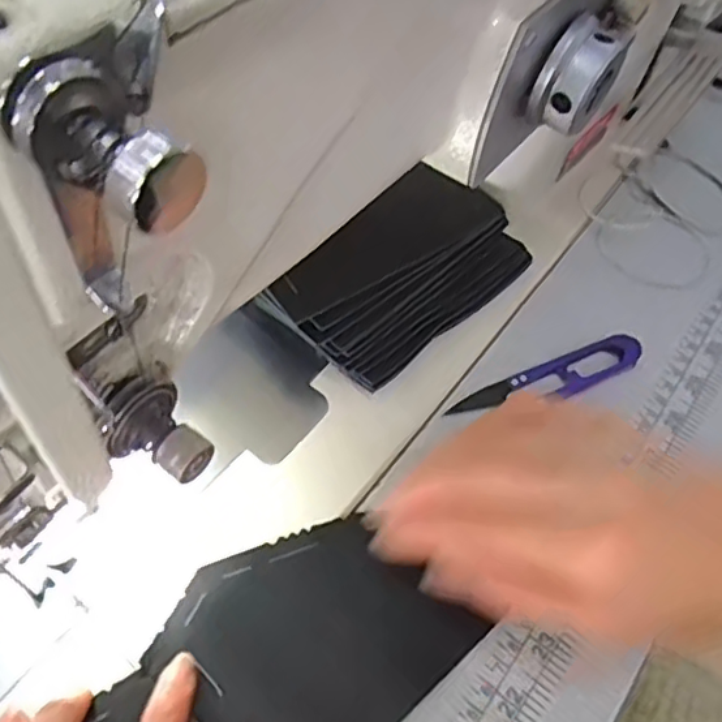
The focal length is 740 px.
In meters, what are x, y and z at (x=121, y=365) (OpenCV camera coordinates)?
(-0.060, 0.001, 0.185)

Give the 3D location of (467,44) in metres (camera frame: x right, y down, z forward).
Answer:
(0.033, -0.099, 0.230)

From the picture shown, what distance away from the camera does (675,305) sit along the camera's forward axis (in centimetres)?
38.5

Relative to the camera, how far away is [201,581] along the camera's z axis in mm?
288

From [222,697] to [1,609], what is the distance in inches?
3.52

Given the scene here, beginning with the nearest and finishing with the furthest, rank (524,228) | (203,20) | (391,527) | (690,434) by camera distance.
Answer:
(203,20)
(391,527)
(690,434)
(524,228)

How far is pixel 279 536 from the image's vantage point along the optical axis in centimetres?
30.1

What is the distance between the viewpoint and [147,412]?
0.625 feet

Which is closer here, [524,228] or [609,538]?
[609,538]

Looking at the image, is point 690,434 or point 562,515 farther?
point 690,434

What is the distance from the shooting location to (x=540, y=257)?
1.267 ft

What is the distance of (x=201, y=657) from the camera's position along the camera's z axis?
0.898 feet

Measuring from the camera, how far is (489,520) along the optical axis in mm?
248

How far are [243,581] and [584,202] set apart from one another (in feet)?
0.916

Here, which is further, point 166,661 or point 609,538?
point 166,661

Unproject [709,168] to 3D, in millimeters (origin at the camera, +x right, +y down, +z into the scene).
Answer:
(208, -115, 442)

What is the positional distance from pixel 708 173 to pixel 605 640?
30.8 cm

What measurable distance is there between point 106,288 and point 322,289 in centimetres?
30.4

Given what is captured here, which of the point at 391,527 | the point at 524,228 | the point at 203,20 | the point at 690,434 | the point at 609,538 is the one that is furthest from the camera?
the point at 524,228

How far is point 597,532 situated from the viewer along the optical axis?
0.234m

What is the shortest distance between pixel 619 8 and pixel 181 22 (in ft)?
0.714

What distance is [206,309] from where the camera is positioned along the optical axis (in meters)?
0.190
